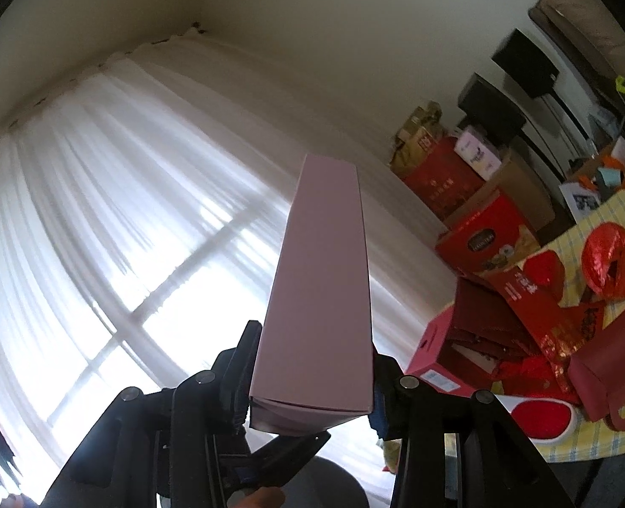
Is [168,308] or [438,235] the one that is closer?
[168,308]

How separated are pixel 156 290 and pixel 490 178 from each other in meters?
1.089

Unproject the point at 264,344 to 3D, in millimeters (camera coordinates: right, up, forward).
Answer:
(-16, -30, 81)

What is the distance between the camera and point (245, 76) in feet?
3.208

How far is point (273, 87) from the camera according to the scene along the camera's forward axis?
3.215 feet

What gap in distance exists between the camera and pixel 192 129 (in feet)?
2.472

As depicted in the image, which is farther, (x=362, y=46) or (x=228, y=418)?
(x=362, y=46)

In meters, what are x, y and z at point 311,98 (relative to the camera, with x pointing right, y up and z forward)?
(-0.001, 0.702, 1.031)

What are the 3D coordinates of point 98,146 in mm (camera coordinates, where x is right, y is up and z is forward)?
(-800, 414, 676)

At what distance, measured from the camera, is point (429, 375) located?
33.0cm

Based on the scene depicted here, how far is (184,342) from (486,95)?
3.876 feet

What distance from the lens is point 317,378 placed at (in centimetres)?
7.5

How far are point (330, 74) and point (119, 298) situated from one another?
1.316 m

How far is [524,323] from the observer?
0.868 ft

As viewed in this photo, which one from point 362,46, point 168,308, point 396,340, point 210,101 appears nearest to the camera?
point 168,308

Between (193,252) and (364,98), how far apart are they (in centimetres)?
104.2

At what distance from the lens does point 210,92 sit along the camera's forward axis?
0.849 meters

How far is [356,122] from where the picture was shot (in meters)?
1.049

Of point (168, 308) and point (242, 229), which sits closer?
point (168, 308)

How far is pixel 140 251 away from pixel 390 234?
29.58 inches

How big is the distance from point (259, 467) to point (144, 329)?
600 mm

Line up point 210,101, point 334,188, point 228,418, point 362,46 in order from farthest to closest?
1. point 362,46
2. point 210,101
3. point 334,188
4. point 228,418

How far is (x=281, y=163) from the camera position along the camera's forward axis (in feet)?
2.563
